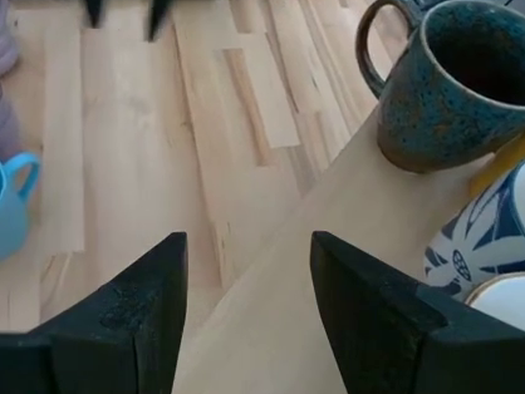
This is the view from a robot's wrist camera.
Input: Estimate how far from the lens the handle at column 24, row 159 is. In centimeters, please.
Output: 39.0
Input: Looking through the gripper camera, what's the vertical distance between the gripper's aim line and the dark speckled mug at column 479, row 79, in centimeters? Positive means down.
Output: -1.6
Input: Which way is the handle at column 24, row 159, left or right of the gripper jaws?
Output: left
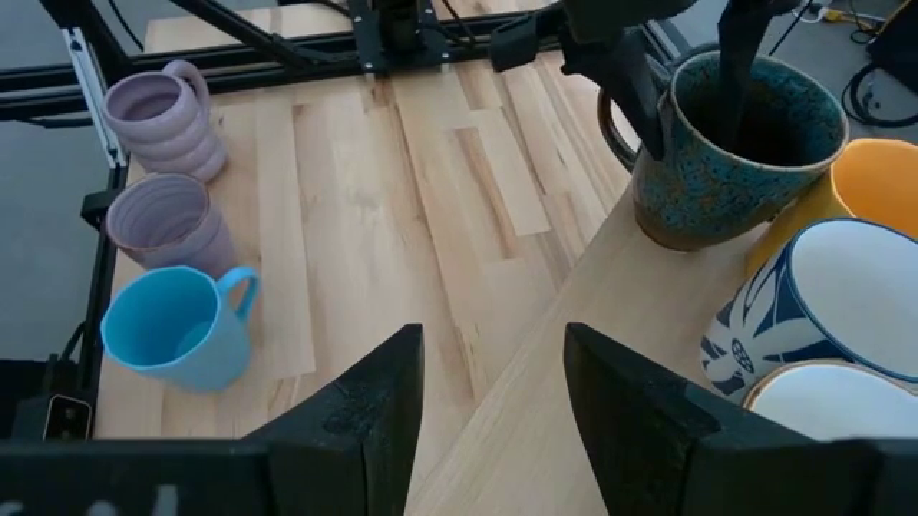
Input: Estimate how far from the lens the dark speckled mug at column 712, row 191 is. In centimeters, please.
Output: 27.4
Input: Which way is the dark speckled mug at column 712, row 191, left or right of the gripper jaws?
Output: right
